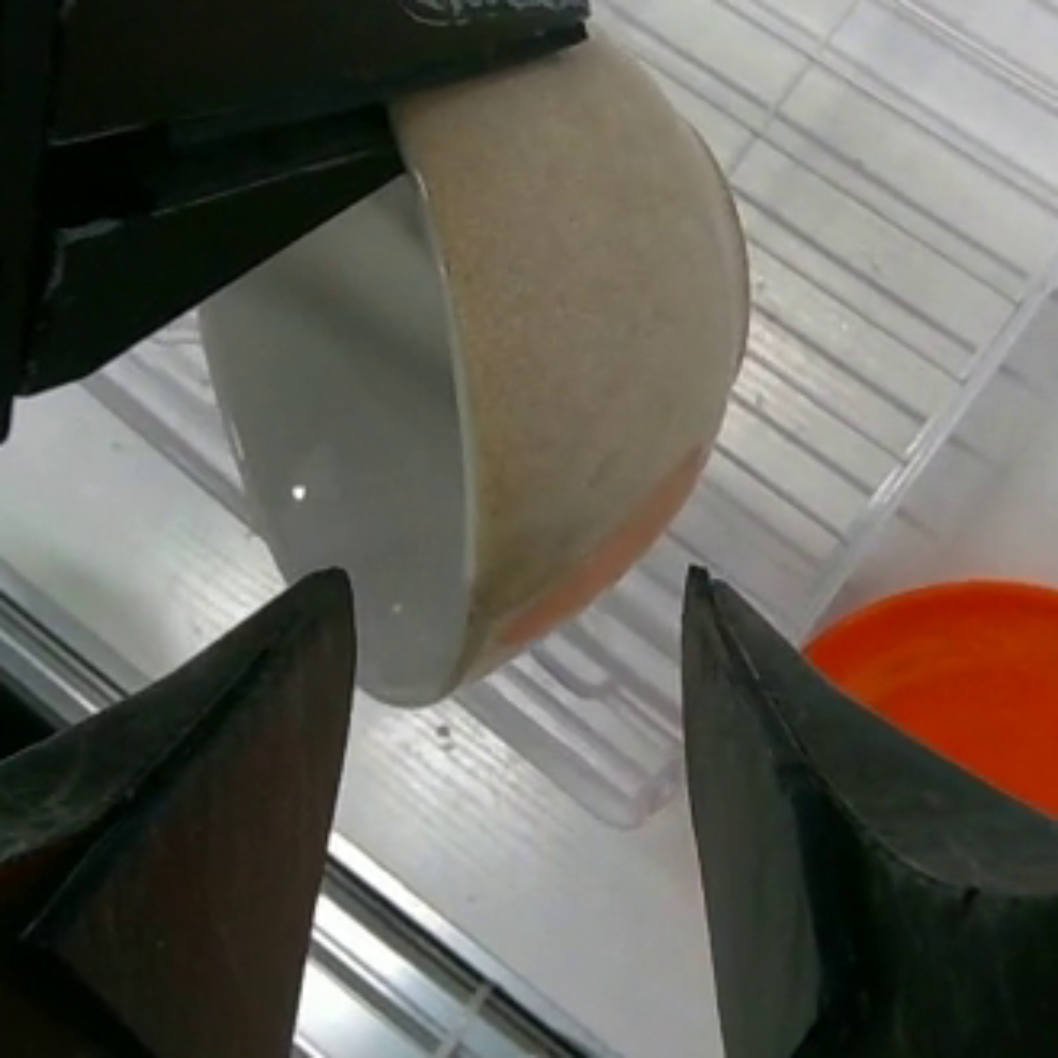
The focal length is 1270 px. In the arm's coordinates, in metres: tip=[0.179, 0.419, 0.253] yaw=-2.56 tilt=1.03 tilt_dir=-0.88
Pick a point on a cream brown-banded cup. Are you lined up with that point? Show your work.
Cream brown-banded cup: pixel (477, 381)
Spot straight below the gripper: (537, 612)
Offset right in the image ≈ -0.001 m
Offset up in the image ≈ 0.026 m
Image right, in the arm's axes = (cos(yaw), sin(yaw)) = (cos(-2.56), sin(-2.56)) = (-0.836, -0.549)
Image up, in the arm's axes = (-sin(yaw), cos(yaw)) = (0.549, -0.836)
Move = offset right · image right + offset up · image up = -0.001 · (-0.836, -0.549) + 0.026 · (0.549, -0.836) = (0.015, -0.021) m
Goal = tip + move = (0.179, 0.419) + (0.015, -0.021) = (0.194, 0.398) m
Distance to move = √(0.015² + (-0.021)²) = 0.026 m
Lined up (within 0.02 m)? 0.026 ≥ 0.02, so no
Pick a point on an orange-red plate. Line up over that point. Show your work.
Orange-red plate: pixel (1027, 683)
Spot straight below the gripper: (537, 612)
Offset right in the image ≈ 0.094 m
Offset up in the image ≈ -0.016 m
Image right, in the arm's axes = (cos(yaw), sin(yaw)) = (cos(-2.56), sin(-2.56)) = (-0.836, -0.549)
Image up, in the arm's axes = (-sin(yaw), cos(yaw)) = (0.549, -0.836)
Move = offset right · image right + offset up · image up = 0.094 · (-0.836, -0.549) + (-0.016) · (0.549, -0.836) = (-0.087, -0.038) m
Goal = tip + move = (0.179, 0.419) + (-0.087, -0.038) = (0.092, 0.381) m
Distance to move = √((-0.087)² + (-0.038)²) = 0.095 m
Lined up to begin with (within 0.02 m)? 0.095 ≥ 0.02, so no
